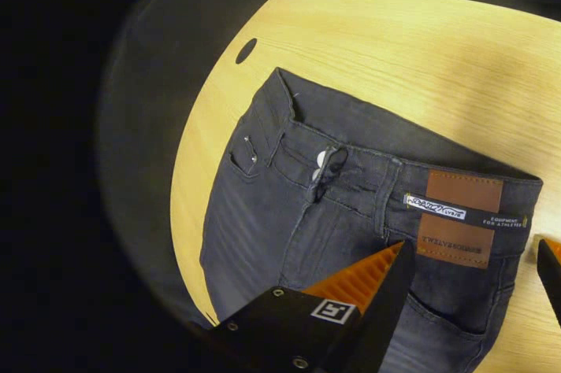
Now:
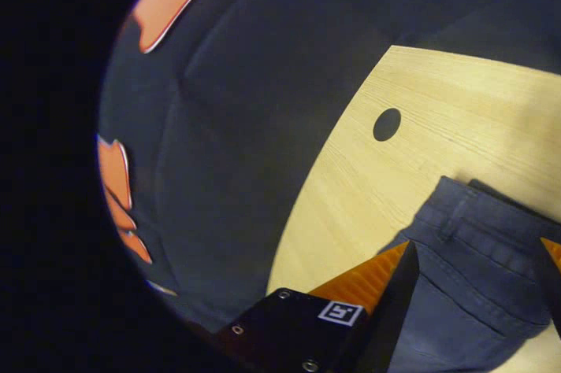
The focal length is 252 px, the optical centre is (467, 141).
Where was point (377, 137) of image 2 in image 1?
[237, 61]
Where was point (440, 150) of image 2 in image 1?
[269, 58]
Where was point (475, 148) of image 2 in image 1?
[290, 50]
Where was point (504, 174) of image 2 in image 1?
[301, 63]
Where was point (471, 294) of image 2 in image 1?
[257, 163]
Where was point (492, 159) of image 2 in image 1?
[297, 55]
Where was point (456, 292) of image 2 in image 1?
[250, 164]
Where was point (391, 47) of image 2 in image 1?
out of view
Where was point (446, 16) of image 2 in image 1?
out of view
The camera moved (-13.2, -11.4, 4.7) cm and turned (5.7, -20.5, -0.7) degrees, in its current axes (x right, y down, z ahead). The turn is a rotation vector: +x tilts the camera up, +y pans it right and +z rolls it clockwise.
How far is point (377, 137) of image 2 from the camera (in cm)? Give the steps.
Match in image 1: (237, 61)
Lens distortion: too large to triangulate
Estimated depth ~ 35.9 cm
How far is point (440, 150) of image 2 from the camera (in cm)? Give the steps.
Match in image 1: (269, 58)
Lens distortion: too large to triangulate
Estimated depth ~ 29.4 cm
